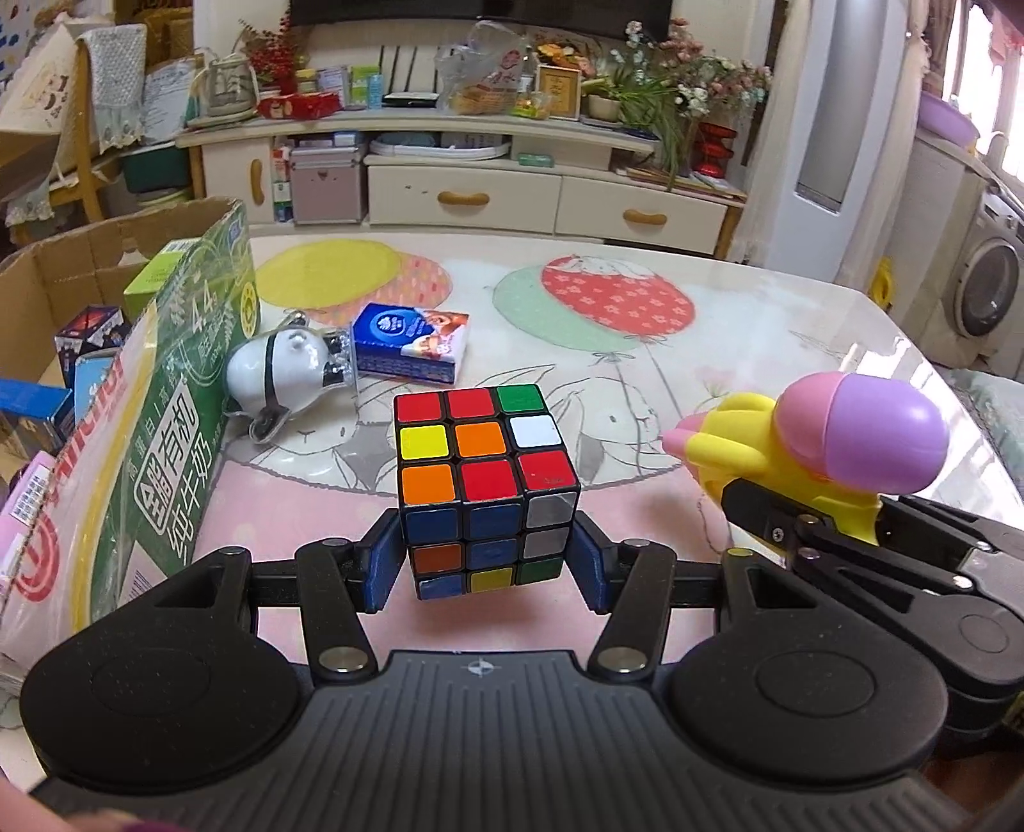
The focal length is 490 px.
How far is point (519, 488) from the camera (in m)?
0.125
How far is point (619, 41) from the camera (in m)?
1.120
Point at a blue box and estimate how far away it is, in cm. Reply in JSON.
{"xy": [421, 345], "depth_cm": 29.2}
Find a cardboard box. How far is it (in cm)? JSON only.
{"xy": [119, 521], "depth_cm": 12.7}
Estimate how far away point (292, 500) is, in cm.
22.8
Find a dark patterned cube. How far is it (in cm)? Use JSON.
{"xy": [488, 486], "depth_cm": 12.6}
